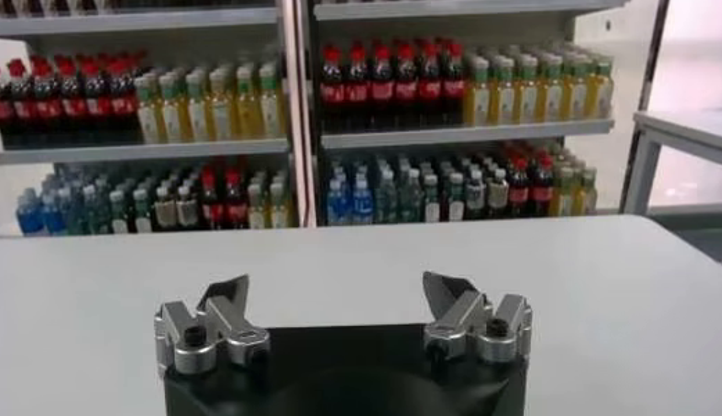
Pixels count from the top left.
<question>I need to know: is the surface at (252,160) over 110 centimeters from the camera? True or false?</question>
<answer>true</answer>
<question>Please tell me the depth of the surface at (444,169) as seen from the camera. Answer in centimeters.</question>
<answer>150.0 centimeters</answer>
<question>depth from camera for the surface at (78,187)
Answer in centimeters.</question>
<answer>142.2 centimeters</answer>
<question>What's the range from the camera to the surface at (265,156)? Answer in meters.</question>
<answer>1.587 meters</answer>
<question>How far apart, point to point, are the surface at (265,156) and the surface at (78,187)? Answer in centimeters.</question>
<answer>59.9 centimeters</answer>
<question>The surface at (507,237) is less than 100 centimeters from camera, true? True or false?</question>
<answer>true</answer>
